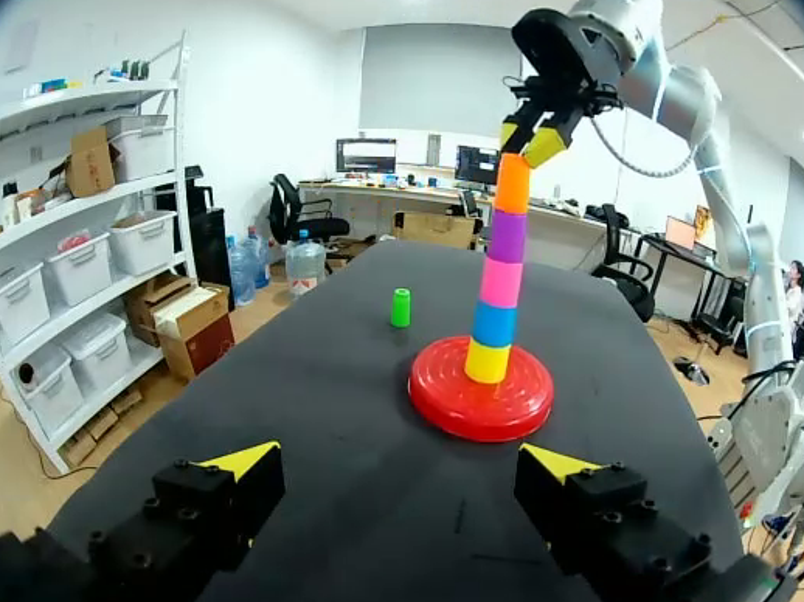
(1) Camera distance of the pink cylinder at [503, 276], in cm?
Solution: 30.4 centimeters
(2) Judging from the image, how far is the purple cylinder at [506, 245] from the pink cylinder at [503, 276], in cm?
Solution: 3.1 centimeters
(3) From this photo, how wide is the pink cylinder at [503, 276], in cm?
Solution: 3.9 centimeters
